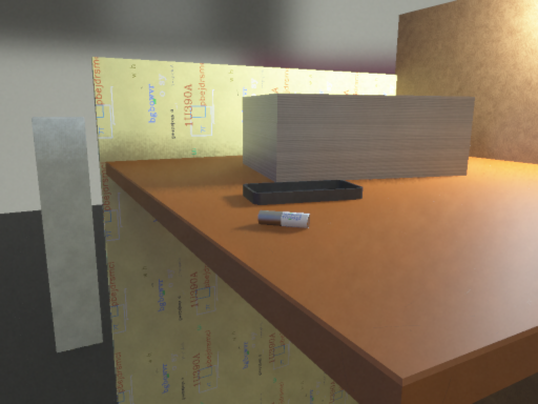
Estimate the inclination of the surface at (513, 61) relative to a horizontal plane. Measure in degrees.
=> about 90 degrees
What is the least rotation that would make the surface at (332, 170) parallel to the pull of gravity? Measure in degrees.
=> about 0 degrees
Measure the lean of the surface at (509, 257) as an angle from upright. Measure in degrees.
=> about 90 degrees
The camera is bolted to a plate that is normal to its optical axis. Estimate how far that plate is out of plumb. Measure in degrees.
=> about 12 degrees
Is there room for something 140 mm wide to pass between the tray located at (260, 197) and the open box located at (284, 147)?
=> no
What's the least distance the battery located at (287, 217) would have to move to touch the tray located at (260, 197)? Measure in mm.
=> about 80 mm
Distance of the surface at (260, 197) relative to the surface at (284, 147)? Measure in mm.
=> about 173 mm
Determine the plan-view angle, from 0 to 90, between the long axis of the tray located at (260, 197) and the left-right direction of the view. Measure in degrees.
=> about 17 degrees
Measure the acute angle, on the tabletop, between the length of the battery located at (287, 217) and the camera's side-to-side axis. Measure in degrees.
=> about 16 degrees
